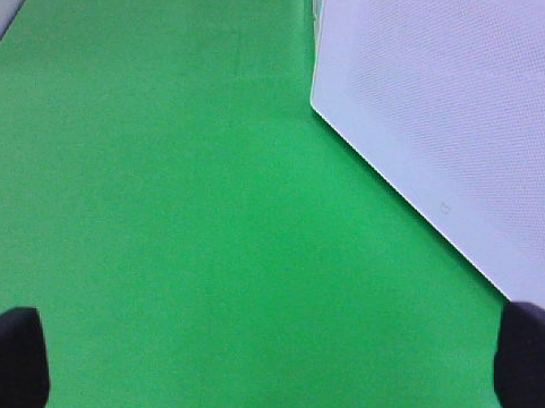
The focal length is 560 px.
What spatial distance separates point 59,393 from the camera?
36.8 cm

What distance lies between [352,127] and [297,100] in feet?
0.31

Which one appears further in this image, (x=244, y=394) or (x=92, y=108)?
(x=92, y=108)

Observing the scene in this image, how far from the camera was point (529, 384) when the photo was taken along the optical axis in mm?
109

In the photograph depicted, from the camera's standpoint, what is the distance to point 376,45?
1.417ft

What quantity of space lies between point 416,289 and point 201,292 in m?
0.16

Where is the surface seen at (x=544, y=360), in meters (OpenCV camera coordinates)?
(0.050, 0.029, 0.104)

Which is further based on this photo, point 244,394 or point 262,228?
point 262,228

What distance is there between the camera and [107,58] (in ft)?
2.02

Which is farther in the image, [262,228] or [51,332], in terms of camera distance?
[262,228]

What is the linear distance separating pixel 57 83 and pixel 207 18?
199mm

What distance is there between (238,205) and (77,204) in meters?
0.14

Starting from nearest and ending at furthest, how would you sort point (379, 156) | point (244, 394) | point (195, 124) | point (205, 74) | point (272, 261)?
point (244, 394) < point (272, 261) < point (379, 156) < point (195, 124) < point (205, 74)

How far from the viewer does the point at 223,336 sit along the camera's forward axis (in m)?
0.40

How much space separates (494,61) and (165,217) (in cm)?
27.6

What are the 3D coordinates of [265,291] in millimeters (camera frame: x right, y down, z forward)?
(-5, 67, 424)

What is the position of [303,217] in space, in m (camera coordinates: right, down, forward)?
(0.026, 0.011, 0.474)

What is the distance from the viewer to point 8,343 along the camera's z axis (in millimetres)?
104

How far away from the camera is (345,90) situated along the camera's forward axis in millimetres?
495

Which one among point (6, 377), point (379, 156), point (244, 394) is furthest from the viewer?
point (379, 156)

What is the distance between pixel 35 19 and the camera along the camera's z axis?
2.172 feet

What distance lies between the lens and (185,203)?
481 millimetres

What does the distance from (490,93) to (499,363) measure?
0.890 feet
